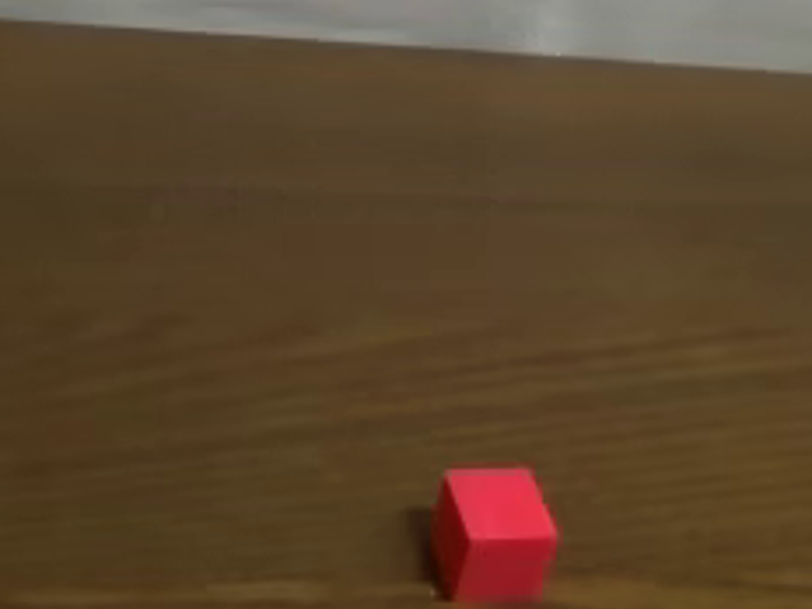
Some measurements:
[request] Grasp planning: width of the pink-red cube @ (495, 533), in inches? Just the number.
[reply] 1.4
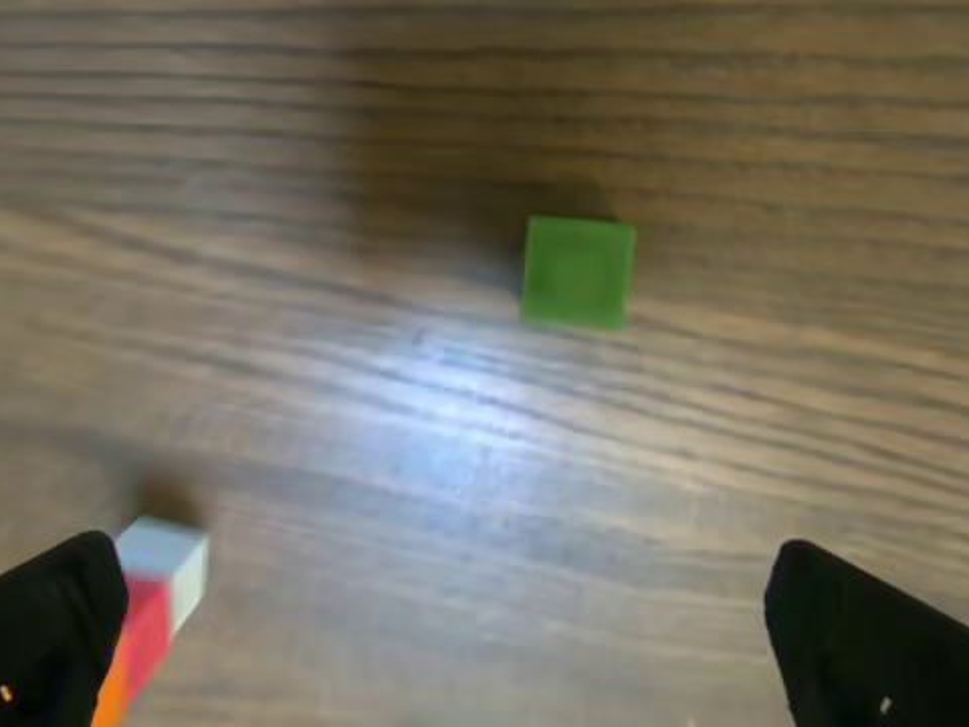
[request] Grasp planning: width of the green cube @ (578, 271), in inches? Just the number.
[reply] 1.0
